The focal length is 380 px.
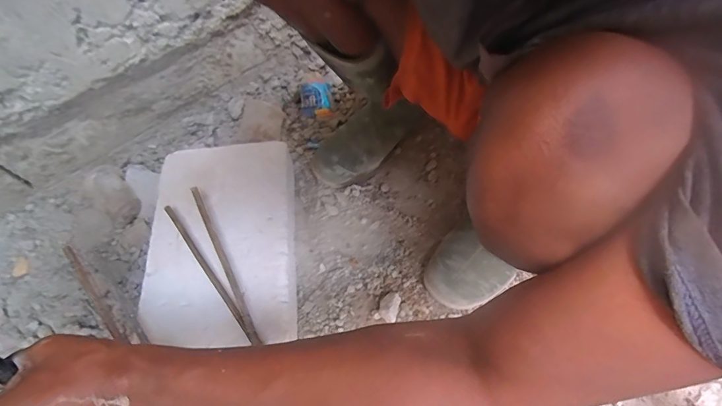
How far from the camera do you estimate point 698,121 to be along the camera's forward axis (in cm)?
14.7

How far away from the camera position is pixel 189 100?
2.214 ft

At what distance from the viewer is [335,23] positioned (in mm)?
345

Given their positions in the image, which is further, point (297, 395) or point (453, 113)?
point (453, 113)

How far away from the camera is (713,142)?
143 mm

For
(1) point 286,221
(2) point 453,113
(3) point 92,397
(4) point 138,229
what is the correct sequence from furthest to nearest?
(4) point 138,229
(1) point 286,221
(2) point 453,113
(3) point 92,397

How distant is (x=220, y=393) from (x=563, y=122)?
0.27m

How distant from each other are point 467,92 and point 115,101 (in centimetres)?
53.0

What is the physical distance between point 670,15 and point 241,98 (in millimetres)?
684

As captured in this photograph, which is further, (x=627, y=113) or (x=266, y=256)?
(x=266, y=256)

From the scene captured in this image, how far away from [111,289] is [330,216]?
36.0 centimetres

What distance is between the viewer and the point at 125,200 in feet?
2.08

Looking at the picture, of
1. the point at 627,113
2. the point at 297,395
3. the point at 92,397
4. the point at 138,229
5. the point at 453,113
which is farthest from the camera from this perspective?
the point at 138,229

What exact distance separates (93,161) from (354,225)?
464 millimetres

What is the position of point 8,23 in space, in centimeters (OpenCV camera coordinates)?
(-40.3, -20.6, 43.5)

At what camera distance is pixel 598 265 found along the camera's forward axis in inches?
6.45

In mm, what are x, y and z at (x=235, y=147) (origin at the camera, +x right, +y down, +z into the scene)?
(-206, -91, 624)

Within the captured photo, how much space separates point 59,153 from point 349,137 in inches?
18.15

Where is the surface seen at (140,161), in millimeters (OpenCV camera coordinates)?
(-398, -76, 687)

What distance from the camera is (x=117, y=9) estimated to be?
0.49m

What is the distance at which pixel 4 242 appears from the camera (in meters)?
0.61

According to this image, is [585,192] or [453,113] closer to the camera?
[585,192]

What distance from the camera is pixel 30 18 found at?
0.44 meters
